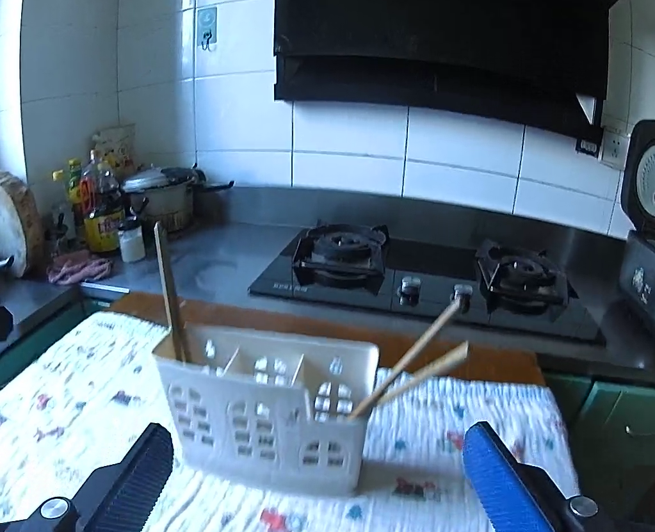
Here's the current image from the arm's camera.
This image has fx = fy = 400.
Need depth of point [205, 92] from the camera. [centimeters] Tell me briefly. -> Its depth is about 113.0 cm.
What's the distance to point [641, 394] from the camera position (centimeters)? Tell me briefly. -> I'd say 56.2 cm.
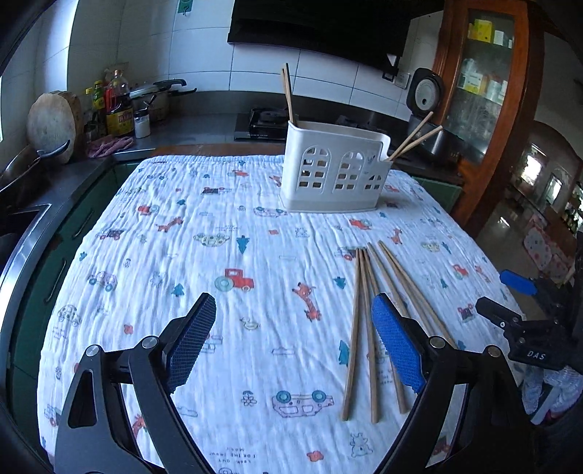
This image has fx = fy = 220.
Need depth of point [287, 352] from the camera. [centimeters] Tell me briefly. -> Its depth is about 20.2 cm.
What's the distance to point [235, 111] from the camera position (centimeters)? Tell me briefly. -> I'd say 99.6 cm.
